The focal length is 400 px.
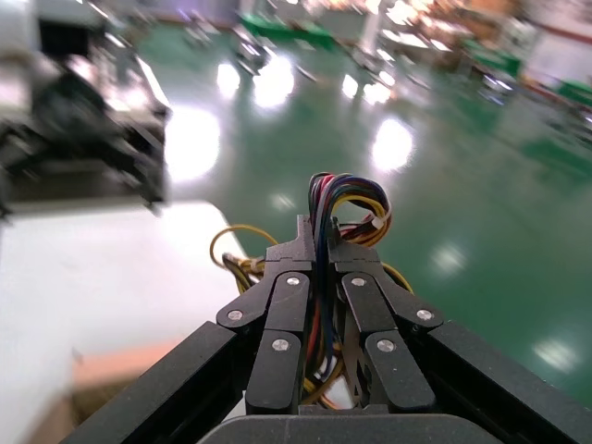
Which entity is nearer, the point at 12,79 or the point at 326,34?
the point at 12,79

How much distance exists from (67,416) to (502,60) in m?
6.30

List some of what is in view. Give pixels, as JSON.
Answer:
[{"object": "wires", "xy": [348, 198]}]

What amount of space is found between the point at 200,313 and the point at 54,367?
0.982 ft

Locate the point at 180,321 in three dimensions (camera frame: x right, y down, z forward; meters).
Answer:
(-0.255, 0.220, 0.883)

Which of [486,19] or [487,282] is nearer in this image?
[487,282]

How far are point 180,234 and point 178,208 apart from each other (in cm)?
12.6

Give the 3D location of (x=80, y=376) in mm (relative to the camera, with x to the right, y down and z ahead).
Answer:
(-257, 184, 471)

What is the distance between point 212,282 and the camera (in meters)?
1.00

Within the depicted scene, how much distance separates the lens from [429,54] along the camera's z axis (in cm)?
567.1

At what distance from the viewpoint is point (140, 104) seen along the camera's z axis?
1.49 m

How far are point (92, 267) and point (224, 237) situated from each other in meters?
0.35

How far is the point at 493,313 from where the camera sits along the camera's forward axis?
2187 mm

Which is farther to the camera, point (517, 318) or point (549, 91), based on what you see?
point (549, 91)

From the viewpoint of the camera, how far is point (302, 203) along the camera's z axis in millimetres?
2756

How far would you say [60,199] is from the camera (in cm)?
171.9

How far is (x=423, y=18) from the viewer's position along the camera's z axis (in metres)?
5.44

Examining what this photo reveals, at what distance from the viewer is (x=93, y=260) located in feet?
3.23
